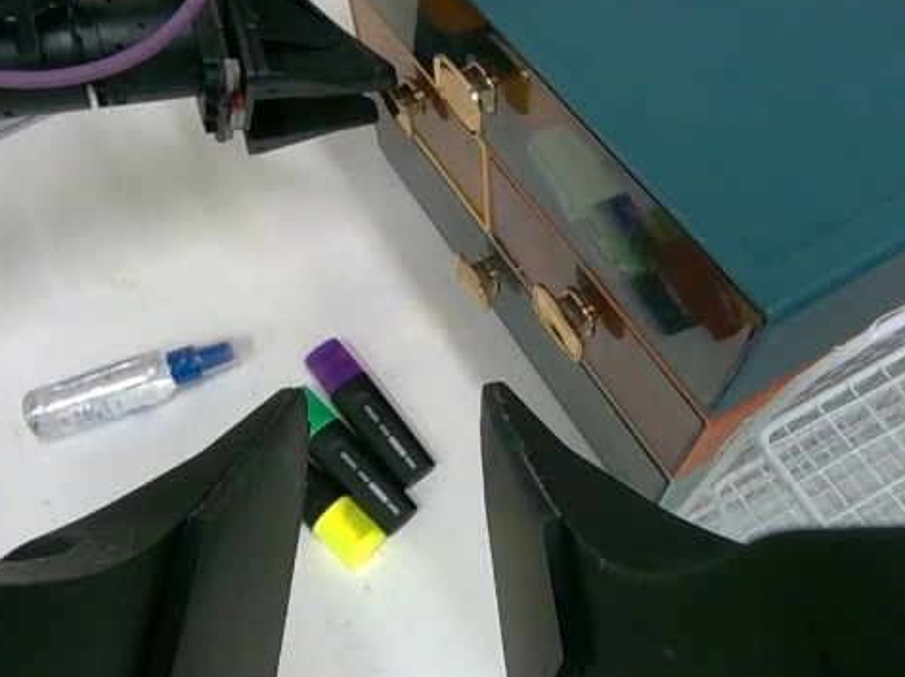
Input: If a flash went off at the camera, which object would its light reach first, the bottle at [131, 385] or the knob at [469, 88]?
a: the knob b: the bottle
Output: a
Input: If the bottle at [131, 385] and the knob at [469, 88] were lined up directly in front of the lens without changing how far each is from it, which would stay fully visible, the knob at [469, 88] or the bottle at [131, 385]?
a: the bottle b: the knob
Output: b
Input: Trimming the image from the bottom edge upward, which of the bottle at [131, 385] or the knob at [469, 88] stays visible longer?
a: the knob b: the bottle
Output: a
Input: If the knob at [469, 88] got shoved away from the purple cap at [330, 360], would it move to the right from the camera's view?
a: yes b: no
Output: a
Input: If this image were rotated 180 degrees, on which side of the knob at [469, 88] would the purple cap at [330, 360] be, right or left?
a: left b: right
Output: b
